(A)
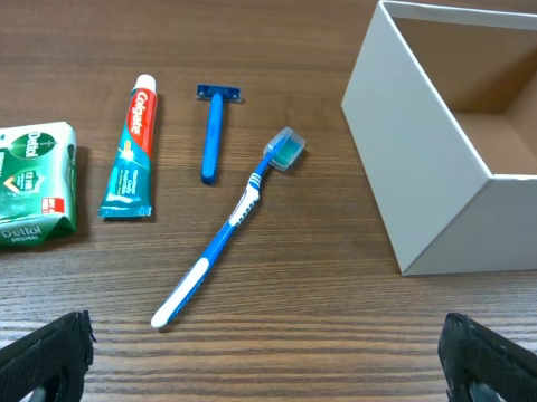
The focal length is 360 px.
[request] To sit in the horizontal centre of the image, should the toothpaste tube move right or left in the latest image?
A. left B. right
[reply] B
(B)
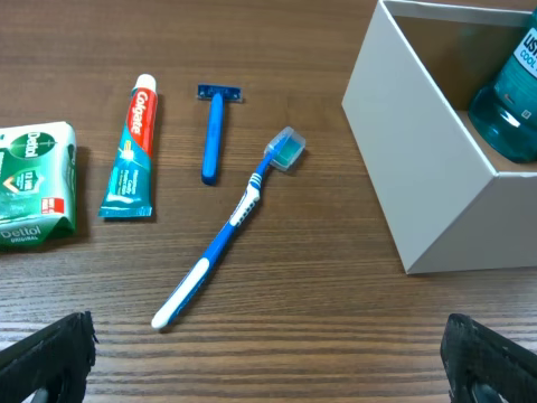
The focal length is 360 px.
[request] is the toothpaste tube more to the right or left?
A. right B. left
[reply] B
